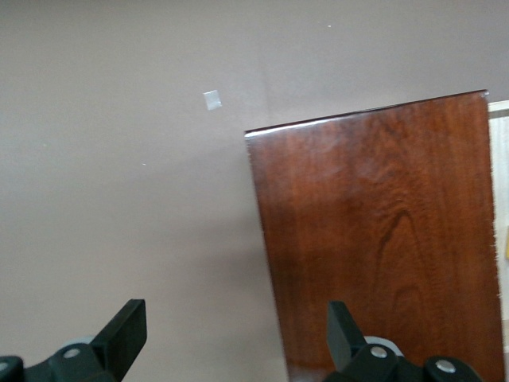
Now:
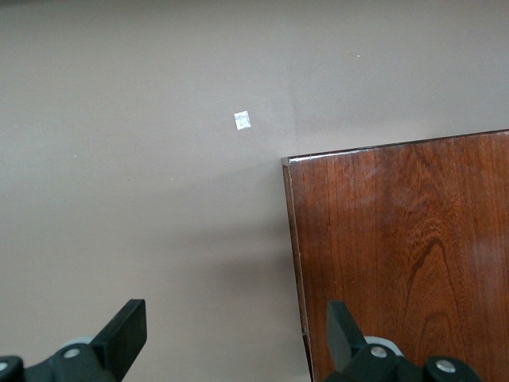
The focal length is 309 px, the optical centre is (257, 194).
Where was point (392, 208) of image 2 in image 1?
[356, 180]
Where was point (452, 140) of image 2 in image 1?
[416, 105]
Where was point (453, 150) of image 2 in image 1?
[418, 116]
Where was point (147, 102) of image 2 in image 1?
[113, 85]
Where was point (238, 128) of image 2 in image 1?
[209, 108]
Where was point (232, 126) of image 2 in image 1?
[202, 106]
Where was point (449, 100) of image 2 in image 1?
[427, 69]
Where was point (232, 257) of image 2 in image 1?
[210, 241]
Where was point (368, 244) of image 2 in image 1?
[333, 219]
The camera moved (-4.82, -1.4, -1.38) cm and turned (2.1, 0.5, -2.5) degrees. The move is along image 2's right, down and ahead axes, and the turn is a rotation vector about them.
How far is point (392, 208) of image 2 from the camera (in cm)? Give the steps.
Same point in image 1: (356, 180)
Lens distortion: small
With the camera's turn undone = (356, 180) rotated by (-2.1, -0.5, 2.5) degrees = (353, 196)
Shift in x = 353 − 392 = -39 px
Pixels from centre = 353 − 257 = 96 px
Depth = (focal length × move right − pixels from centre × move ahead) / shift = (309 × (-4.82) − 96 × (-1.38)) / (-39) = (-1489.38 − (-132.48)) / (-39) = -1356.9 / (-39) = 34.8 cm
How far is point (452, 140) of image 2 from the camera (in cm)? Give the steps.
Same point in image 1: (416, 105)
Lens distortion: small
With the camera's turn undone = (416, 105) rotated by (-2.1, -0.5, 2.5) degrees = (415, 124)
Shift in x = 415 − 452 = -37 px
Pixels from centre = 415 − 257 = 158 px
Depth = (focal length × move right − pixels from centre × move ahead) / shift = (309 × (-4.82) − 158 × (-1.38)) / (-37) = (-1489.38 − (-218.04)) / (-37) = -1271.34 / (-37) = 34.4 cm
